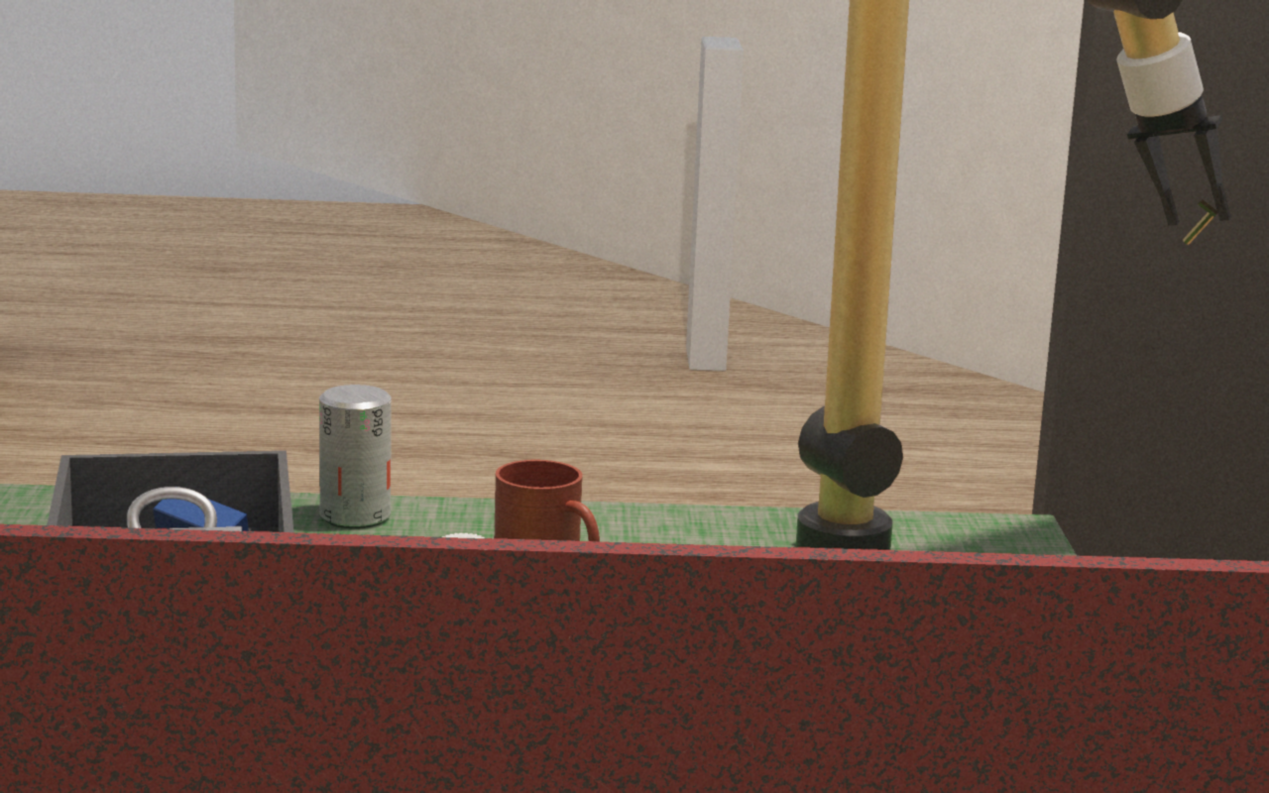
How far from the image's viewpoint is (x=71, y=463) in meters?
1.947

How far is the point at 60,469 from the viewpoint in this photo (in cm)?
191.4

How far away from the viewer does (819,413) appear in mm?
1990

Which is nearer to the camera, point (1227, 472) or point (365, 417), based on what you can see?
point (365, 417)

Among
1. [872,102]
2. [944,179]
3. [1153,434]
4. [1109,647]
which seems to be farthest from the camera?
[944,179]

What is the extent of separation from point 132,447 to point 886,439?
2.596 m

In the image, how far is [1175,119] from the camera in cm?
204.3

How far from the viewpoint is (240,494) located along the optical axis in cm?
198.4

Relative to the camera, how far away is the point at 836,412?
1.951 meters

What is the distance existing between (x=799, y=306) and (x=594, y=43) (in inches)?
37.97

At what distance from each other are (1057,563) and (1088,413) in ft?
5.542

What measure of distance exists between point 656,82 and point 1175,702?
430.3 centimetres

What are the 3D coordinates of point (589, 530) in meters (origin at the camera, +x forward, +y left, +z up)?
(1.837, 0.038, -0.114)

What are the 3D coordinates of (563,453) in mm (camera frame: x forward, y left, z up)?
(4318, 141, -114)

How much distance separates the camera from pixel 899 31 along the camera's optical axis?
1846 millimetres

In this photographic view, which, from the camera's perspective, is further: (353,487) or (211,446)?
(211,446)

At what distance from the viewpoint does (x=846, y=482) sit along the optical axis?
76.50 inches
